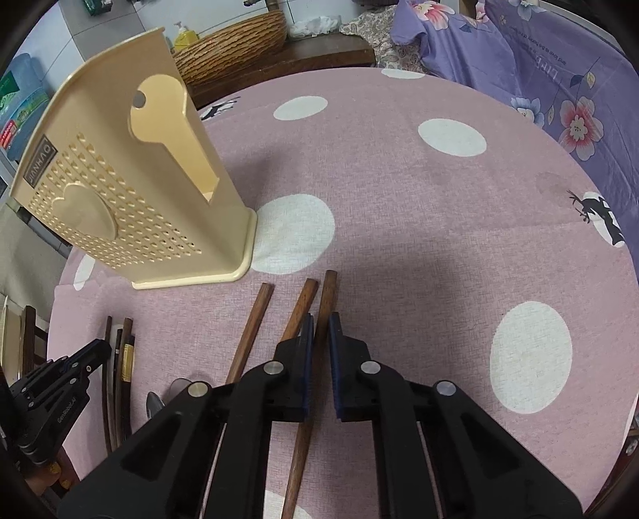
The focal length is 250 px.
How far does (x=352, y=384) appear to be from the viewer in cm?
7.2

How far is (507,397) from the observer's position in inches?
3.45

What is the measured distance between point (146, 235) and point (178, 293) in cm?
6.7

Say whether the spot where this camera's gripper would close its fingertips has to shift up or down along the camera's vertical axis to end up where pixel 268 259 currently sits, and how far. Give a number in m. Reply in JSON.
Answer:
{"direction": "up", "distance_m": 0.036}

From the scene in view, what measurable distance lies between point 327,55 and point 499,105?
40.1cm

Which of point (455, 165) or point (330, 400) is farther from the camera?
point (455, 165)

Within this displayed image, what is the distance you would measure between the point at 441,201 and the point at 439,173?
1.21 inches

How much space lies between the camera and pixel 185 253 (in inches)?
5.28

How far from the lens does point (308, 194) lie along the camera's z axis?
186 mm

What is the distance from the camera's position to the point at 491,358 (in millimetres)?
102

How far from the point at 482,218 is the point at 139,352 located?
28.1cm

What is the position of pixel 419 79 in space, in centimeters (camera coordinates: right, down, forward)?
(14.7, -26.4, 27.0)

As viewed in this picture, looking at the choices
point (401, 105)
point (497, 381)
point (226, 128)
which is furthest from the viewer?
point (226, 128)

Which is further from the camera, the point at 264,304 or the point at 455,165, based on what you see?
the point at 455,165

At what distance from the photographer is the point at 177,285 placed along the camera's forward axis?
0.551 ft

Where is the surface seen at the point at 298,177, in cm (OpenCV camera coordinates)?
(-1.9, -6.8, 19.9)

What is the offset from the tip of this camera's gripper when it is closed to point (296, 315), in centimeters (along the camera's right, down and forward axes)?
(-1.5, -0.4, 0.7)

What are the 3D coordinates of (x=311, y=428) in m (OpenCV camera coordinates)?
(-0.005, 0.090, 0.106)

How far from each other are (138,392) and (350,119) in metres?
0.324

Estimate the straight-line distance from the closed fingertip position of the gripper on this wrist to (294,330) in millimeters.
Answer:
16

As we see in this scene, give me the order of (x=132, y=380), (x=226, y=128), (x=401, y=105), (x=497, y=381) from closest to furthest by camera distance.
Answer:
(x=497, y=381) → (x=132, y=380) → (x=401, y=105) → (x=226, y=128)

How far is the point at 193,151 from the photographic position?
0.116 meters

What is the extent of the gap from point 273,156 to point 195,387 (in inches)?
8.46

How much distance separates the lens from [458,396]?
5.6 cm

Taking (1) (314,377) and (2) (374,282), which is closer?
(1) (314,377)

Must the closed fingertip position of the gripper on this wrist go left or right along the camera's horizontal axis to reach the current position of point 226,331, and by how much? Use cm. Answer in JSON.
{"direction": "left", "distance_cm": 6.1}

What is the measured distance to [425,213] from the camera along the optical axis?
156 millimetres
